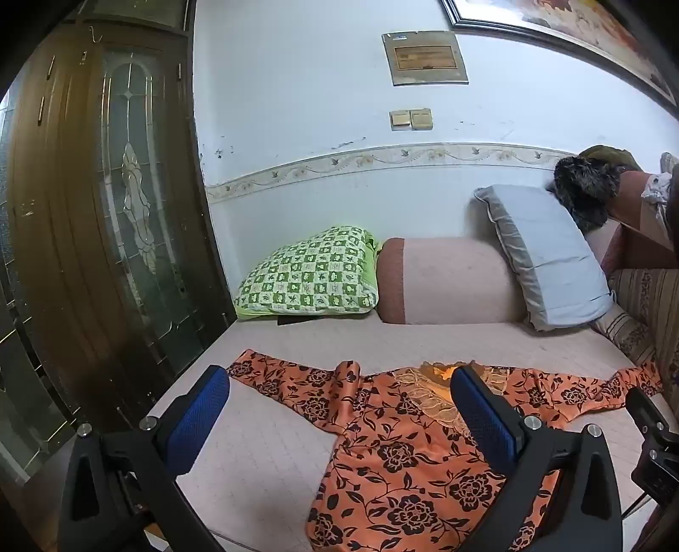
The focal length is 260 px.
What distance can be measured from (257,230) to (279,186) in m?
0.259

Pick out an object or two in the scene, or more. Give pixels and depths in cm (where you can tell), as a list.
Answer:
- pink bolster (445, 283): 79.7 cm
- grey pillow (547, 254): 61.0 cm
- wooden glass door (118, 212)
- green checked pillow (310, 274): 86.9 cm
- pink sofa seat (262, 458): 41.6 cm

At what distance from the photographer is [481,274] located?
76.1 centimetres

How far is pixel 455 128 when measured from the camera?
83.6 centimetres

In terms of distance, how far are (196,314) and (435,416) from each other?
45.90 inches

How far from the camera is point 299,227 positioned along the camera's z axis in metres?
1.189

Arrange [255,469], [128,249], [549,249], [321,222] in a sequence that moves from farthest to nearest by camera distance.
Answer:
1. [321,222]
2. [128,249]
3. [549,249]
4. [255,469]

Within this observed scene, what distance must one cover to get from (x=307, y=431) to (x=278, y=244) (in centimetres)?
96.6

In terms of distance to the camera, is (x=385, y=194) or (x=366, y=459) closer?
(x=366, y=459)

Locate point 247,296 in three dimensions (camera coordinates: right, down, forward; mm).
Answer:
(-328, 22, 893)

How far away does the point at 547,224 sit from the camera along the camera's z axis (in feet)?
2.133

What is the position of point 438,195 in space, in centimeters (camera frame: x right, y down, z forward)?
(41.2, -38.8, 96.5)

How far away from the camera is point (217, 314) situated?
1305 millimetres

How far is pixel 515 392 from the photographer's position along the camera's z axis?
437 mm

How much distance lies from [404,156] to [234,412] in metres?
1.068

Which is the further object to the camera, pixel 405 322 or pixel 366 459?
pixel 405 322

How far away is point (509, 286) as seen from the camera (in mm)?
718

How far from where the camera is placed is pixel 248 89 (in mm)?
960
